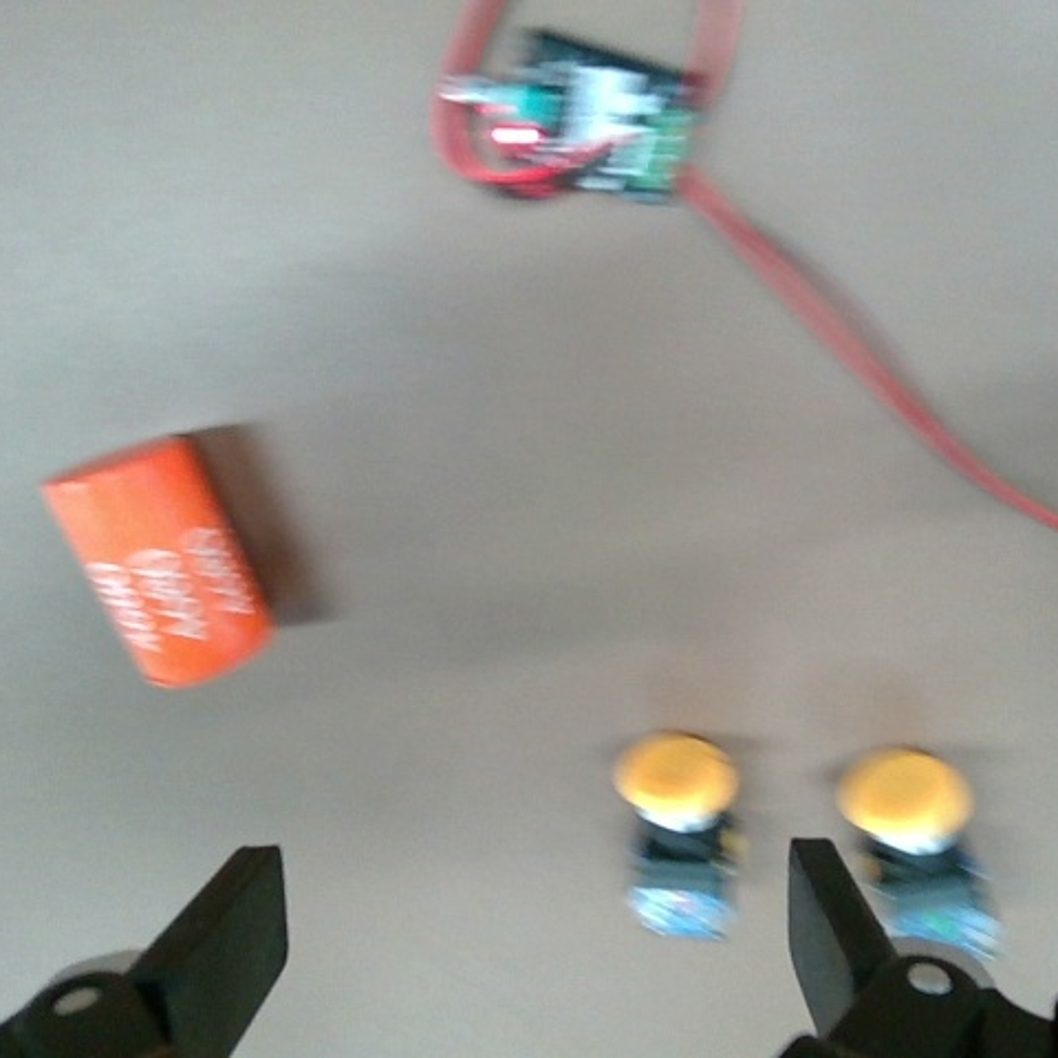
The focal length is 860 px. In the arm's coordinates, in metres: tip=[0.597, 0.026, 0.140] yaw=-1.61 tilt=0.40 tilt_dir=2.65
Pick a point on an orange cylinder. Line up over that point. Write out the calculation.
Orange cylinder: pixel (139, 516)
Where the gripper would land: (641, 533)
Offset right in the picture ≈ -0.165 m
Offset up in the picture ≈ 0.014 m
Picture right, in the arm's axes = (cos(yaw), sin(yaw)) = (cos(-1.61), sin(-1.61)) = (-0.039, -0.999)
Picture up, in the arm's axes = (-sin(yaw), cos(yaw)) = (0.999, -0.039)
Move = offset right × picture right + offset up × picture up = -0.165 × (-0.039, -0.999) + 0.014 × (0.999, -0.039) = (0.020, 0.164) m
Target = tip + move = (0.597, 0.026) + (0.020, 0.164) = (0.617, 0.190) m
Distance to move = √(0.020² + 0.164²) = 0.165 m
Lined up before the move (within 0.02 m)? 0.165 ≥ 0.02, so no
